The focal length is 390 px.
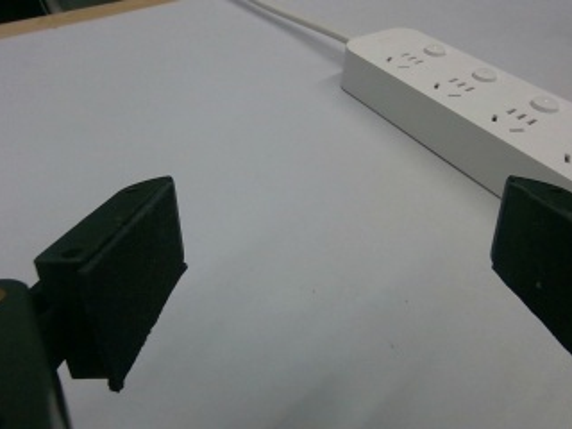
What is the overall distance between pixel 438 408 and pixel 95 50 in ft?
1.208

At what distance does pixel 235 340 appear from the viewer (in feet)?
0.498

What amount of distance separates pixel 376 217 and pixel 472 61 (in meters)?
0.144

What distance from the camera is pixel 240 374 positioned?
14.2 centimetres

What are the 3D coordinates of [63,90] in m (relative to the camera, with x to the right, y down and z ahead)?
(-0.164, -0.092, 0.297)

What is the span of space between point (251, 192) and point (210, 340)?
0.086 m

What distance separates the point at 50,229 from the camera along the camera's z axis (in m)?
0.198

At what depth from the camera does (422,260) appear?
0.176 m

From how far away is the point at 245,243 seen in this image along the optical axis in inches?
7.34

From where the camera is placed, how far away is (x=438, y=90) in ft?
0.744

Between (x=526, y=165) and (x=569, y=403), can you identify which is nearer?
(x=569, y=403)

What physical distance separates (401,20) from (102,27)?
29.4 centimetres

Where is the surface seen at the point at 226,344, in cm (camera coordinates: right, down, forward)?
(-2.3, 5.0, 15.1)

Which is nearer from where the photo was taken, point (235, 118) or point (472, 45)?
point (235, 118)

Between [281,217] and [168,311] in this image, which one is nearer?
[168,311]

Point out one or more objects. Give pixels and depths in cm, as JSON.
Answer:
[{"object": "power strip", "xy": [513, 117], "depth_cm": 20.6}]

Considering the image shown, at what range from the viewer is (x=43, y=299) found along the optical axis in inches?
2.75

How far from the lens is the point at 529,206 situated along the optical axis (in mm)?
85
